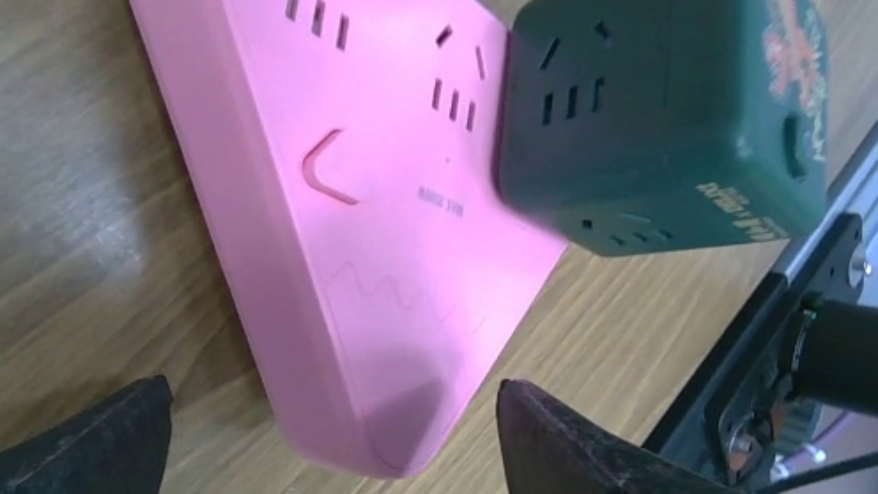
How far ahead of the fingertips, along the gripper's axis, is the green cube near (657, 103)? About 4.0 cm
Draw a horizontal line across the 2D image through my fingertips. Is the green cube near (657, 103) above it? Yes
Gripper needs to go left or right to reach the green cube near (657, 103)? Right
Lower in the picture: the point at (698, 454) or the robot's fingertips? The point at (698, 454)
